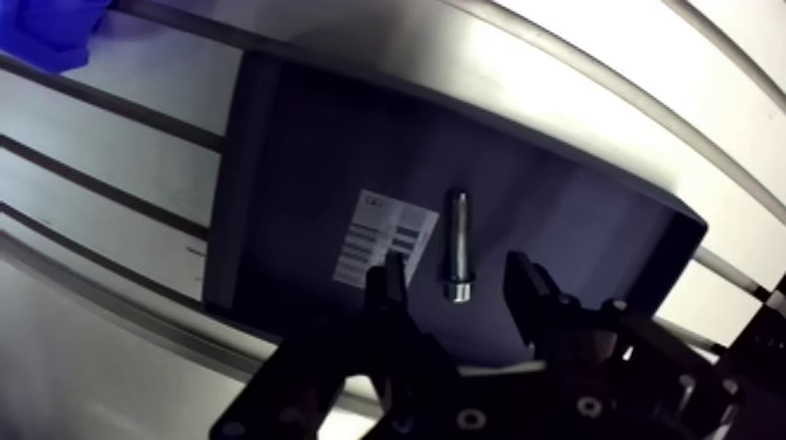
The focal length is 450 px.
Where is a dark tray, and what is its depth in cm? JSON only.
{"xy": [294, 141], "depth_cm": 18.7}
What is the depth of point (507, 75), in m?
0.174
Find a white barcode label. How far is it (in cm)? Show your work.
Pixel: (381, 238)
Edges: (347, 233), (420, 257)
Apparent size = √((420 - 347)² + (257 - 233)²) = 77 px
Physical size ≈ 3.6 cm
Depth = focal length · physical size / apparent size = 450 · 3.6 / 77 = 21.0 cm
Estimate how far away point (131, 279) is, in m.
0.241
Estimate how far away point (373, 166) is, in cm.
19.0
